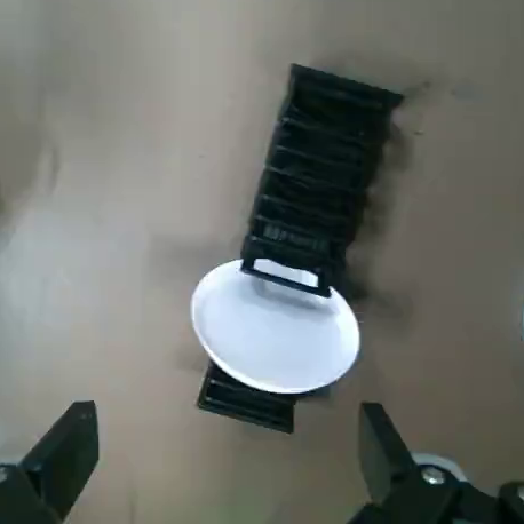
> How far is the black dish rack at pixel 331,129 from my fingertips, in millimetres?
about 405 millimetres
